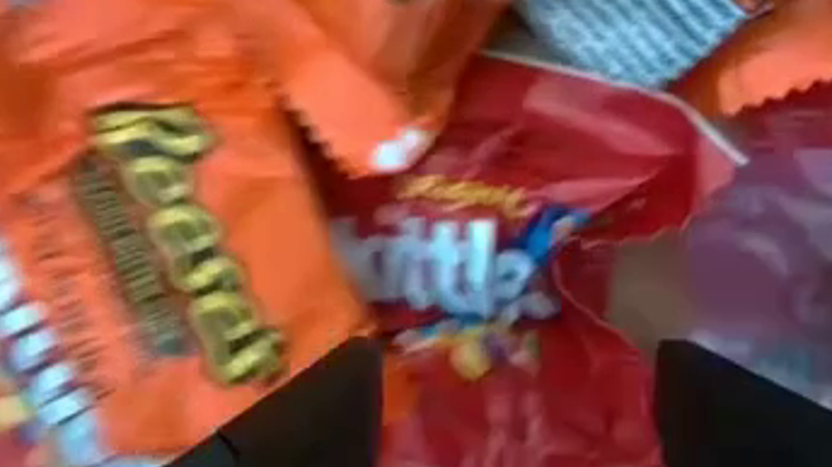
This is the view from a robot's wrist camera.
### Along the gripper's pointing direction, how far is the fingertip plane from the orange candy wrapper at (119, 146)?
Looks like 15 millimeters.

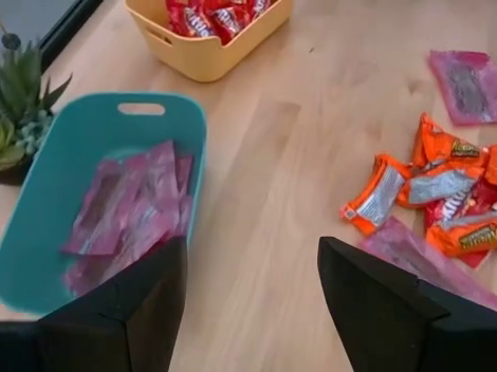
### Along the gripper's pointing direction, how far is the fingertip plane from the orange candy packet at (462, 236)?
Looks like 166 millimeters.

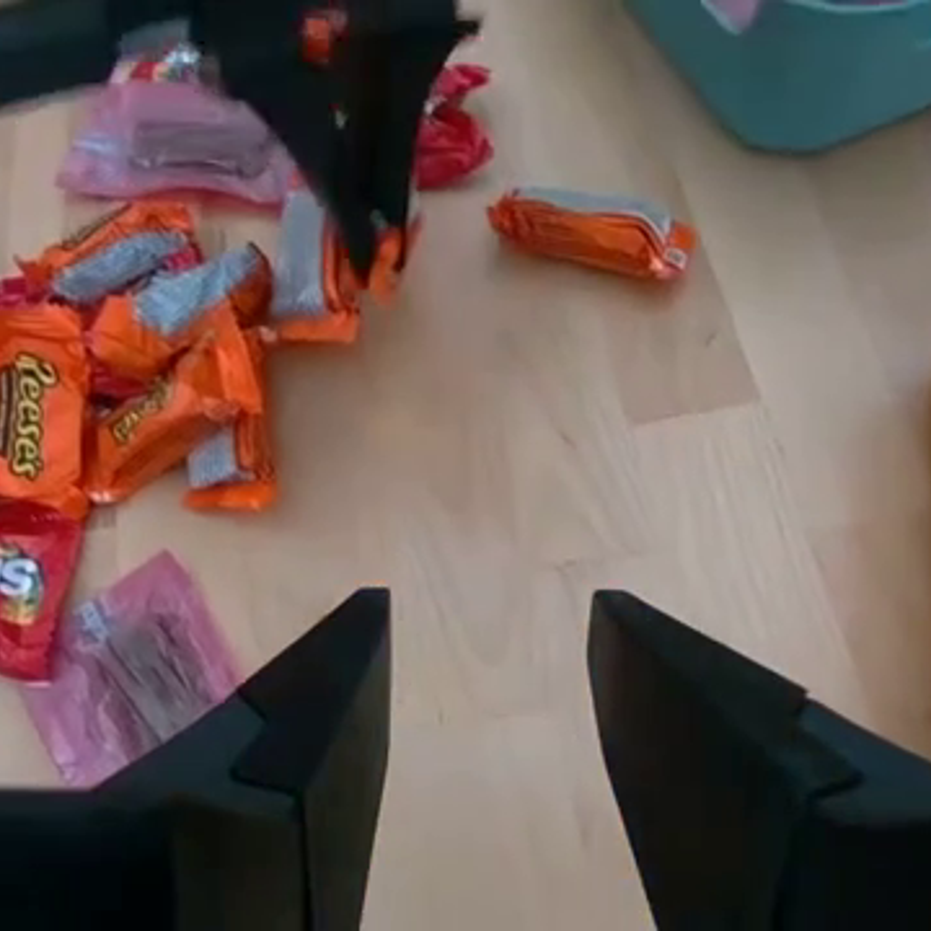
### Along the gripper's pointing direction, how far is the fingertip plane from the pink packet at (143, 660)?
Looks like 139 millimeters.

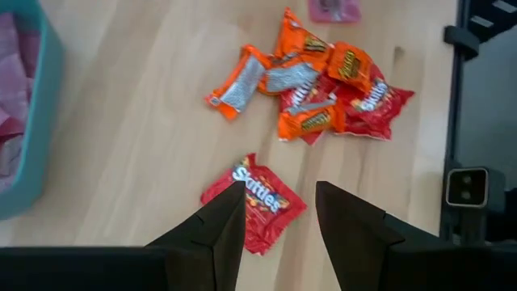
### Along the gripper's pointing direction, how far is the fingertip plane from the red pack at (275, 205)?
Looks like 131 millimeters.

